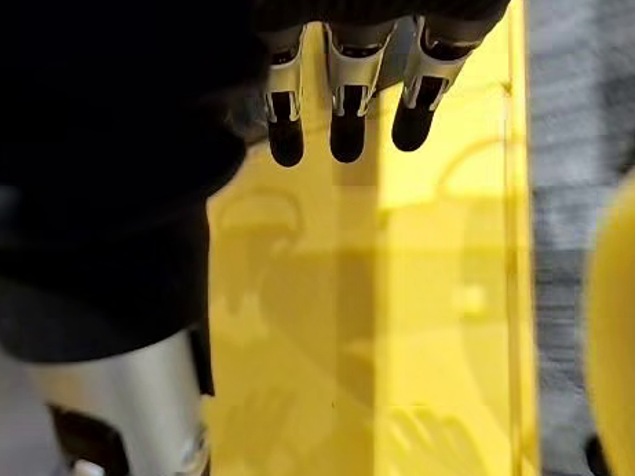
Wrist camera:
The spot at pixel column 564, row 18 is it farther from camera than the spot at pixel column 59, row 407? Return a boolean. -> True
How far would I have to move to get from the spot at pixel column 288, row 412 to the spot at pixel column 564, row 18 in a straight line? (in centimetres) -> Approx. 62.4 cm.
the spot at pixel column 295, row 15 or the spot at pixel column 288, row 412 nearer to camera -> The spot at pixel column 295, row 15.
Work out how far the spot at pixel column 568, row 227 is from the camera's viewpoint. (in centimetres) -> Approx. 54.4 cm.
